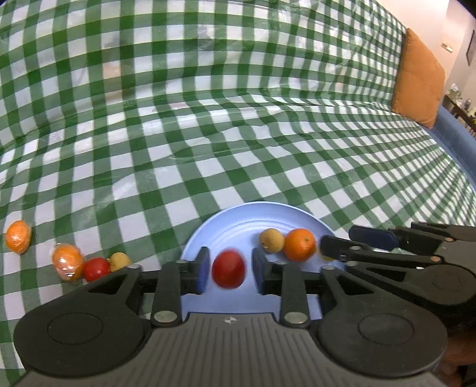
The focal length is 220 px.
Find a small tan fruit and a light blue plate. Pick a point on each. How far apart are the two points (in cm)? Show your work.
Small tan fruit: at (271, 240), depth ≈ 22.6 cm
Light blue plate: at (238, 222), depth ≈ 24.5 cm
Offset in the image plane ≈ 3.8 cm
Depth offset = 24.5 - 22.6 = 1.9 cm
Straight-line distance = sqrt(offset in the image plane^2 + depth offset^2) = sqrt(3.8^2 + 1.9^2) = 4.2 cm
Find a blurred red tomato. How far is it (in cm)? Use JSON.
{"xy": [228, 269], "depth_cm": 13.4}
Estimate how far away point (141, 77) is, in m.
0.336
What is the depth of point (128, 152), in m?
0.298
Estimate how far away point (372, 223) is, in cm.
30.0
